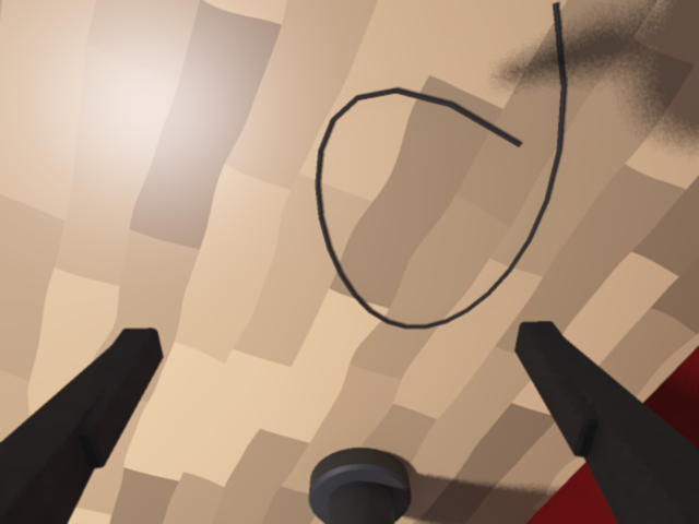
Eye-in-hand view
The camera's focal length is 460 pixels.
Pointing the fingers straight at the spot at 214,104 calls for a shift of 0.072 meters to the left and 0.018 meters up.
Projected onto the approach axis, the distance from the fingertips to the spot at 214,104 comes to 0.210 meters.
With respect to the fingers, the spot at 97,96 is located on the left.
Measured from the fingertips, the spot at 59,164 is 0.273 meters away.
The gripper's vertical error to the spot at 97,96, expressed in its own frame, is 0.022 meters up.
